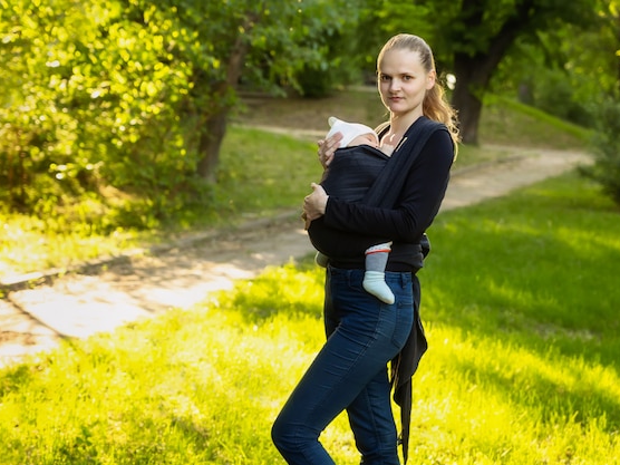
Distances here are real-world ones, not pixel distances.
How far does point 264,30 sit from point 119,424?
22.9ft

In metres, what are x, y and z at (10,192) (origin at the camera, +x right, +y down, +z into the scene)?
(-3.77, -0.51, 10.82)

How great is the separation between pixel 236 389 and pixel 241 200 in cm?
816

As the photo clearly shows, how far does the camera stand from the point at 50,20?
30.2ft

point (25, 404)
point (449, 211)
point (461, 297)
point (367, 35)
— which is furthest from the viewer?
point (367, 35)

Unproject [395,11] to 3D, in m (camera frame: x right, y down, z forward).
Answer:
(2.32, -5.99, 23.17)

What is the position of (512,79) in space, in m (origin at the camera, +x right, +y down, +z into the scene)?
(7.04, -5.32, 29.64)

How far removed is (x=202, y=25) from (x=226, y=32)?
1.40ft

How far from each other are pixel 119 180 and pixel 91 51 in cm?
166

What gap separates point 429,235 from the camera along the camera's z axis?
1111 cm

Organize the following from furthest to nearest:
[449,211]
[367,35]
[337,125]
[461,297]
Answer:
1. [367,35]
2. [449,211]
3. [461,297]
4. [337,125]

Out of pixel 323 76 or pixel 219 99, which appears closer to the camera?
pixel 219 99

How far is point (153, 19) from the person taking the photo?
9920 mm

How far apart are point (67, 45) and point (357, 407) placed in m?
7.24

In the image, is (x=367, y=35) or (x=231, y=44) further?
(x=367, y=35)

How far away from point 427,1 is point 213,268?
18.1 metres

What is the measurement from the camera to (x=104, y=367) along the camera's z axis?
17.3 ft

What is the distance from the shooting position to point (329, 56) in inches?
1164

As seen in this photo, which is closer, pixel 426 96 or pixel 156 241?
pixel 426 96

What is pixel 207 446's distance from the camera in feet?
14.2

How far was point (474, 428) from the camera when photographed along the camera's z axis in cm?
460

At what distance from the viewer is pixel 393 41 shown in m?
3.06

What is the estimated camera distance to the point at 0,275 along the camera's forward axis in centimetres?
763
